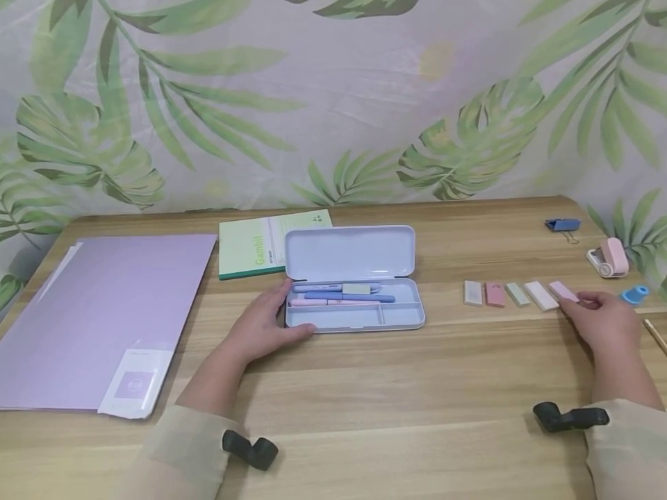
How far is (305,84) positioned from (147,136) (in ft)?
0.800

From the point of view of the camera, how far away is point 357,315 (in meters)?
0.495

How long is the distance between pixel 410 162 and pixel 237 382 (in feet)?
1.544

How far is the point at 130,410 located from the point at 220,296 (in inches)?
7.72

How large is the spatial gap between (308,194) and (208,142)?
20.6 cm

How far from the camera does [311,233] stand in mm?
527

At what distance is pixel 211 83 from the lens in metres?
0.452

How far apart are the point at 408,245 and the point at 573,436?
32.4 centimetres

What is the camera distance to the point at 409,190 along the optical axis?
660 millimetres

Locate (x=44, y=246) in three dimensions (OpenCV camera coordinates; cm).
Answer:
(-53.9, -0.7, 61.4)

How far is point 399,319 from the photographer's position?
49.6cm

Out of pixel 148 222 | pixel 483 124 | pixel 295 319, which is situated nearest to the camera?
pixel 295 319

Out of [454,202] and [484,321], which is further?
[454,202]

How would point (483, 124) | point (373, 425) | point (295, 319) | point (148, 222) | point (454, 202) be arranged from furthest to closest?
1. point (454, 202)
2. point (148, 222)
3. point (483, 124)
4. point (295, 319)
5. point (373, 425)

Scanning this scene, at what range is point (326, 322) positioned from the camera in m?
0.483

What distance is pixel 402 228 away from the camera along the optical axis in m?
0.532

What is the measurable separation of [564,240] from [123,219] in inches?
32.64

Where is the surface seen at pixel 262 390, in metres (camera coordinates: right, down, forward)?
(-0.090, 0.198, 0.424)

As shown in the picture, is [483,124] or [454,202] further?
[454,202]

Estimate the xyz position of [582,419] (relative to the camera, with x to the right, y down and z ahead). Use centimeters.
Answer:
(26.3, 20.0, 36.3)

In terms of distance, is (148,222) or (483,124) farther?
(148,222)

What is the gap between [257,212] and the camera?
655 mm

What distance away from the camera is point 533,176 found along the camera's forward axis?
0.659 m
